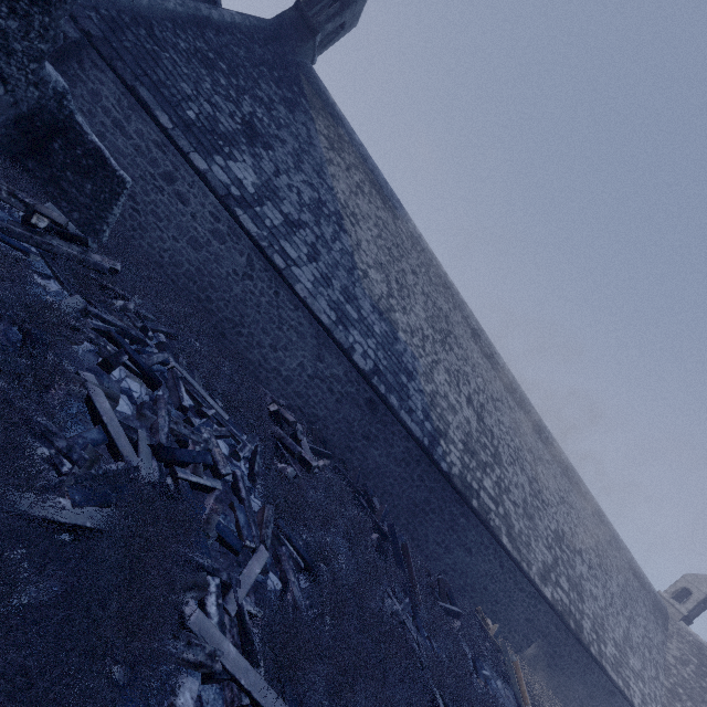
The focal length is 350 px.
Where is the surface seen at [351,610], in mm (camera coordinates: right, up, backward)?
(-26, -4084, -5621)

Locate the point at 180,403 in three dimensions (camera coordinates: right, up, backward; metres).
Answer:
(-2.84, -0.82, -5.80)

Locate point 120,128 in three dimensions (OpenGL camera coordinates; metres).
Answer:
(-5.64, 5.45, -8.57)

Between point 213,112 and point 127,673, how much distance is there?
38.9 ft

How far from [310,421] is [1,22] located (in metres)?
9.60

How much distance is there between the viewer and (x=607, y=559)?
20.3m

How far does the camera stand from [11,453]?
2.72m

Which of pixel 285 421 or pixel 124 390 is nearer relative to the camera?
pixel 124 390

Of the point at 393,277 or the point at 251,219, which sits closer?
the point at 251,219

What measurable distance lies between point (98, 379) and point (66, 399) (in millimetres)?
1178

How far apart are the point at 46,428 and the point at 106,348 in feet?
7.06

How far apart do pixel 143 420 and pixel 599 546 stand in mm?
25052

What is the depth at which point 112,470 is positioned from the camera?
363cm

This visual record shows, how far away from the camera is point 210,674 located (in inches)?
120

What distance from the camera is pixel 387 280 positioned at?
43.7ft

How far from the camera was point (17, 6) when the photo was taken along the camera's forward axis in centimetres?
454

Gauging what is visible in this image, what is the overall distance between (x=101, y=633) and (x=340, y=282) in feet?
32.8

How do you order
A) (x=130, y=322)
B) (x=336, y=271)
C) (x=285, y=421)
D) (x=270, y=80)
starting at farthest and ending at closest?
1. (x=270, y=80)
2. (x=336, y=271)
3. (x=285, y=421)
4. (x=130, y=322)

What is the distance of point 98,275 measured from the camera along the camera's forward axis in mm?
6320

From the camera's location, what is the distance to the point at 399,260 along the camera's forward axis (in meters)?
14.6

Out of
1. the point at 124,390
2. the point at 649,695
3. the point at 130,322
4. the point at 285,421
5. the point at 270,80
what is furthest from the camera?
the point at 649,695

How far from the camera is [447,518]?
12633 millimetres

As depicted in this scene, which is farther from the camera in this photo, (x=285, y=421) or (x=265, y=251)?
(x=265, y=251)
